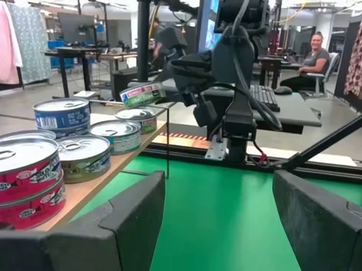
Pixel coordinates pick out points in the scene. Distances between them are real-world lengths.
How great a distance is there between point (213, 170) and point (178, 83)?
0.324m

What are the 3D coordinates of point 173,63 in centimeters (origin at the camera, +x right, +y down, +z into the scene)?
(-1.0, -11.2, 38.0)

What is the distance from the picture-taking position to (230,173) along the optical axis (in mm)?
630

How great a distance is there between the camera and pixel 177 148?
74.1 centimetres

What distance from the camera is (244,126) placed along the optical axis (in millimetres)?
609

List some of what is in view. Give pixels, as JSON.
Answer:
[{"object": "person", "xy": [317, 49]}]

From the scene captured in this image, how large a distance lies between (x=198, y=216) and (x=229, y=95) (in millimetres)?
554

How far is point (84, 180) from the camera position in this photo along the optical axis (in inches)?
12.39

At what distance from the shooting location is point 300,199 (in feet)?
0.262

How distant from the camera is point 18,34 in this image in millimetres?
4799

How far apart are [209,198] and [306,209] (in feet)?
1.535

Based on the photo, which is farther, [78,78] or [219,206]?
[78,78]

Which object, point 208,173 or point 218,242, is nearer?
point 218,242

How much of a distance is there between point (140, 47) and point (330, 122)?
2946 mm

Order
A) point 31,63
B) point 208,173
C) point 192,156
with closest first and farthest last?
point 208,173, point 192,156, point 31,63

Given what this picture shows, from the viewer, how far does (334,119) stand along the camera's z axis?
3178mm

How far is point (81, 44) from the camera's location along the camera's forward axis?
387.6cm

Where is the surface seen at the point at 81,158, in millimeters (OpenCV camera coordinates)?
(-121, 28, 307)
